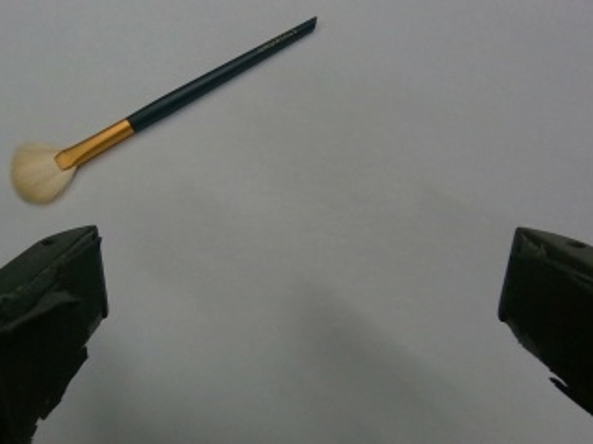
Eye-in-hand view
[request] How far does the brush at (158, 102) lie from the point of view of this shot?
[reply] Around 0.181m.
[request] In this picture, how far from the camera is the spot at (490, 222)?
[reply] Around 0.172m.
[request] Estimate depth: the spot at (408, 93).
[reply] Around 0.196m.
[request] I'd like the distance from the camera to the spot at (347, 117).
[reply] Around 0.189m.
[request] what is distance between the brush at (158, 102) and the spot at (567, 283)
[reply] Around 0.168m.
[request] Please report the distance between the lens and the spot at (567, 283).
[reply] Around 0.074m.
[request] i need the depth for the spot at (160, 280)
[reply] Around 0.156m.
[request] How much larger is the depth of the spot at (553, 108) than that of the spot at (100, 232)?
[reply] Around 0.032m.
